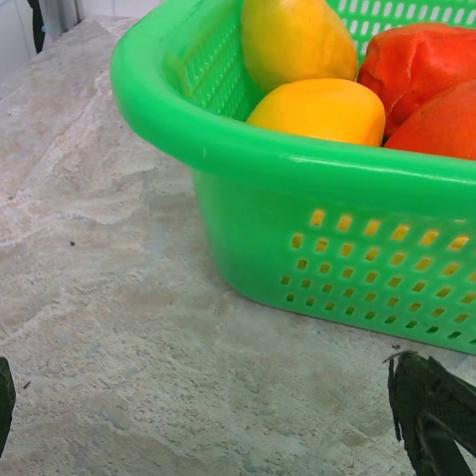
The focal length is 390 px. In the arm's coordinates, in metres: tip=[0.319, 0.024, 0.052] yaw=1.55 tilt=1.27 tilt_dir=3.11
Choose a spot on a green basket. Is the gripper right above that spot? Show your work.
Green basket: pixel (386, 241)
Where the gripper would land: (196, 447)
Error right in the image ≈ 0.054 m
Error up in the image ≈ 0.037 m
Image right, in the arm's axes = (cos(yaw), sin(yaw)) = (cos(1.55), sin(1.55)) = (0.021, 1.000)
Image up, in the arm's axes = (-sin(yaw), cos(yaw)) = (-1.000, 0.021)
Move = error right · image right + error up · image up = 0.054 · (0.021, 1.000) + 0.037 · (-1.000, 0.021) = (-0.036, 0.055) m
Target = tip + move = (0.319, 0.024) + (-0.036, 0.055) = (0.283, 0.079) m
Distance to move = √((-0.036)² + 0.055²) = 0.066 m
Lined up (within 0.02 m)? 0.066 ≥ 0.02, so no
